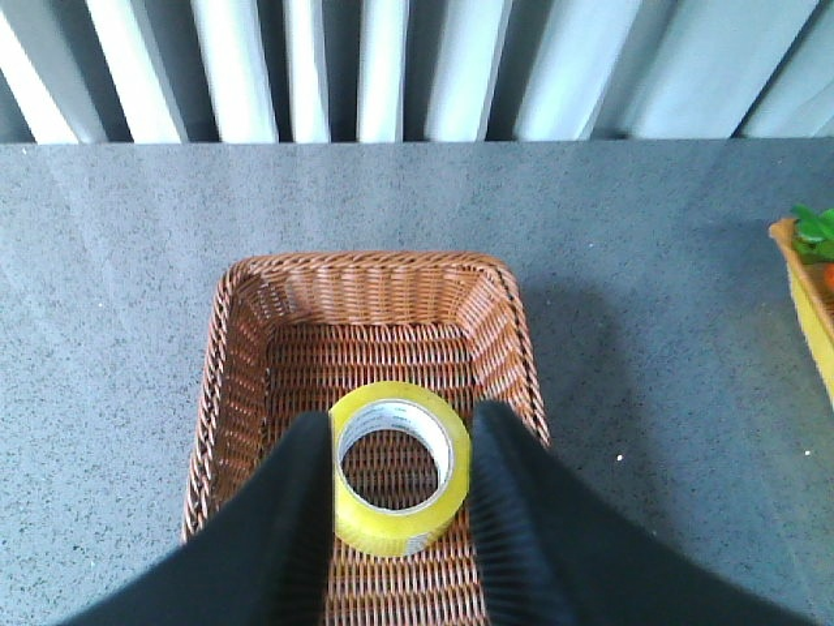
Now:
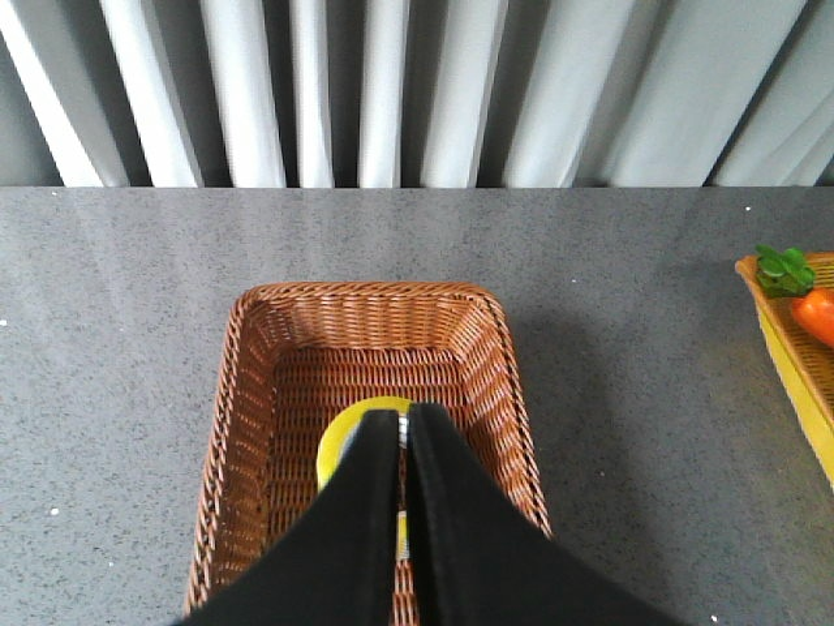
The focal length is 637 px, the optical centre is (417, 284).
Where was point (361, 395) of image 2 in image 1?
[361, 376]
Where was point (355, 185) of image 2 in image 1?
[353, 139]
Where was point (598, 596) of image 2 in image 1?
on the gripper
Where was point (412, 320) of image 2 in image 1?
[416, 293]
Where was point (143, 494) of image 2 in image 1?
[127, 487]
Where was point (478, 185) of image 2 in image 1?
[488, 138]
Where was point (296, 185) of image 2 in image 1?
[289, 139]
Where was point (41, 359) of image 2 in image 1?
[14, 337]
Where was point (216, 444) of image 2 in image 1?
[203, 437]
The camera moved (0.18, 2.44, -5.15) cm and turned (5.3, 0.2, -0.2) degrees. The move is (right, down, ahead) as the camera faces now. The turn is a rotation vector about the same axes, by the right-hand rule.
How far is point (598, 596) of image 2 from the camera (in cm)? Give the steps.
Same point in image 1: it moves with the camera, so can't triangulate
Depth ~ 6.1 cm
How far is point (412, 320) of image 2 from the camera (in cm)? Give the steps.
Same point in image 1: (416, 293)
Lens distortion: small
With the camera's turn undone = (416, 293) rotated by (-5.3, -0.2, 0.2) degrees = (414, 352)
Shift in y = 352 - 320 = 32 px
Pixels from centre = 352 - 284 = 68 px
Depth = (focal length * move down - pixels from centre * move ahead) / shift = (637 * 2.44 - 68 * (-5.15)) / 32 = (1554.28 - (-350.2)) / 32 = 1904.48 / 32 = 59.5 cm
